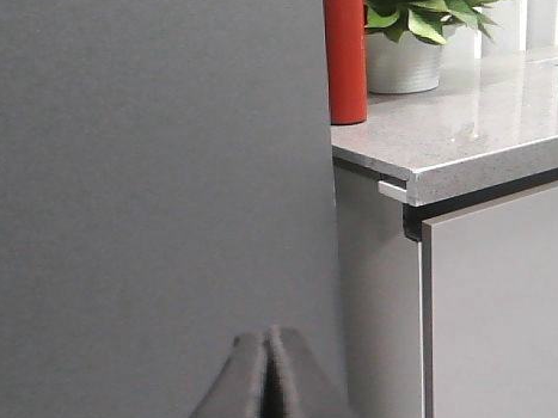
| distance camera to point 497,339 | 770 mm. |
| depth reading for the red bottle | 816 mm. |
